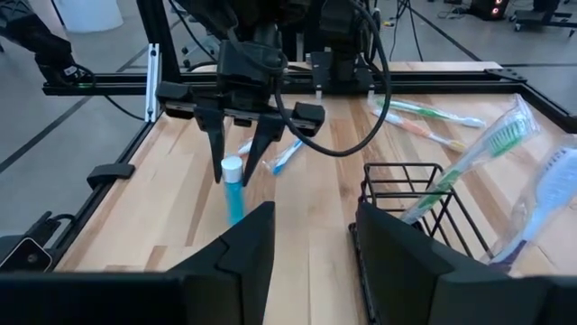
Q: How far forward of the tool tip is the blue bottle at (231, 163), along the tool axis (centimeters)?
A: Approximately 19.1cm.
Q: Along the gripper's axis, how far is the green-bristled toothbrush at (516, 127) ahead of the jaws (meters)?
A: Approximately 0.077m.
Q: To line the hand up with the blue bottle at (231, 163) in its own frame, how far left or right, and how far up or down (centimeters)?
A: 7.1cm to the left, 5.3cm down.
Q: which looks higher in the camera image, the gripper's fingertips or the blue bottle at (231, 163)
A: The blue bottle at (231, 163).
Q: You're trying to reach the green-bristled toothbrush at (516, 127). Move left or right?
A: Right.
